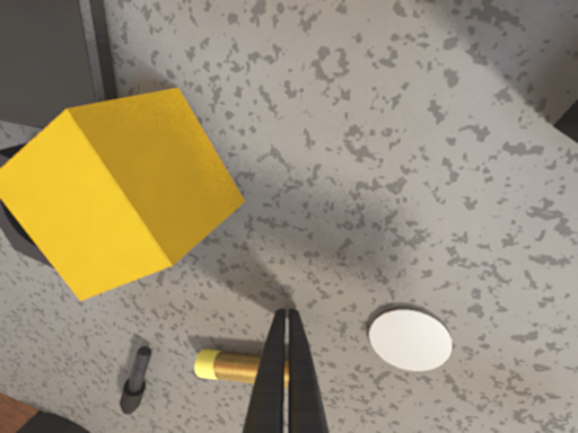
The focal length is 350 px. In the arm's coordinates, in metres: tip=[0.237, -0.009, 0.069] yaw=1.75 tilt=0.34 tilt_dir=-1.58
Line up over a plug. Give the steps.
Plug: pixel (136, 381)
Going straight down, the gripper lands at: (288, 312)
Gap right in the picture ≈ -0.071 m
Gap up in the picture ≈ -0.057 m
Picture right, in the arm's axes = (cos(yaw), sin(yaw)) = (cos(1.75), sin(1.75)) = (-0.178, 0.984)
Picture up, in the arm's axes = (-sin(yaw), cos(yaw)) = (-0.984, -0.178)
Move = gap right × picture right + gap up × picture up = -0.071 × (-0.178, 0.984) + (-0.057) × (-0.984, -0.178) = (0.069, -0.060) m
Goal = tip + move = (0.237, -0.009) + (0.069, -0.060) = (0.306, -0.069) m
Distance to move = √(0.069² + (-0.060)²) = 0.091 m
Lined up before moving (within 0.02 m)? 0.091 ≥ 0.02, so no
